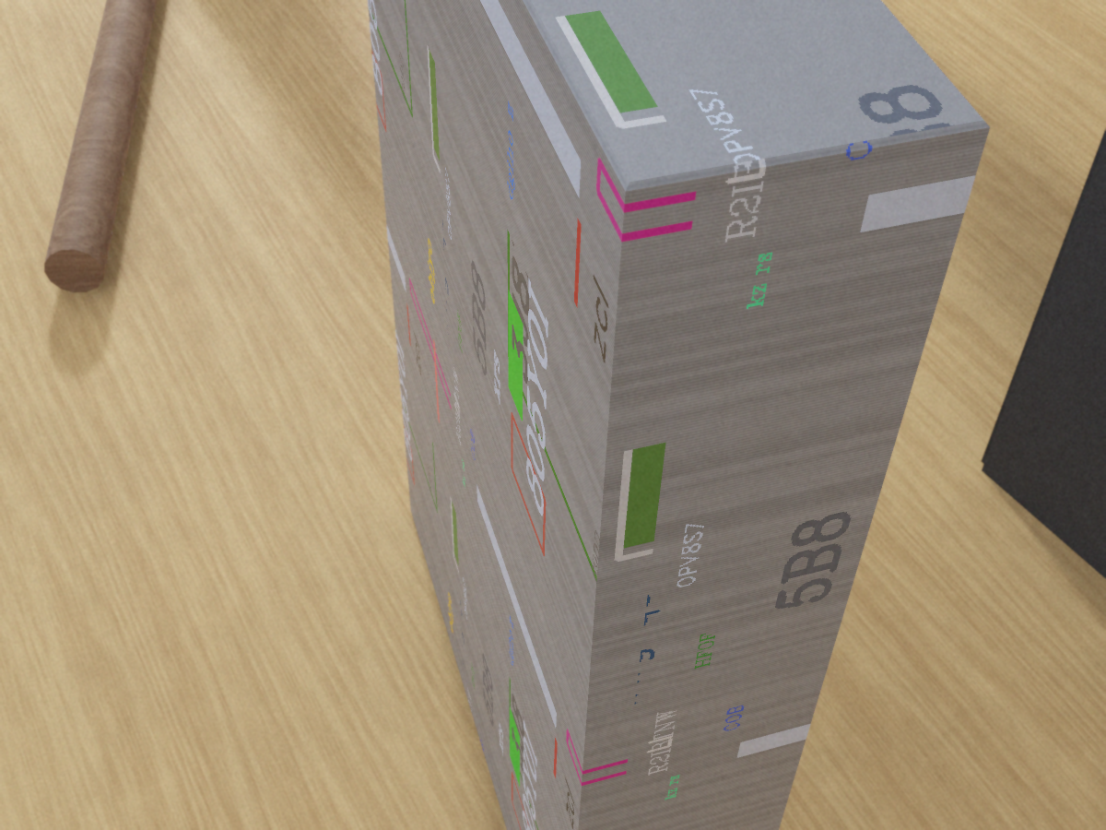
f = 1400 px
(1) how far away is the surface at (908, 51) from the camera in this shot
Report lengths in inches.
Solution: roughly 8.2 inches
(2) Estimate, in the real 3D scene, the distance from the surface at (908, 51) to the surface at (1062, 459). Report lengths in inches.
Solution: roughly 13.4 inches
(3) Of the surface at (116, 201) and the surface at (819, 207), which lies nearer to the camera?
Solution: the surface at (819, 207)
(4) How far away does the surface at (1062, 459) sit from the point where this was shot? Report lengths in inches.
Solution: roughly 20.3 inches
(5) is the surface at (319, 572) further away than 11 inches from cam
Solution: yes
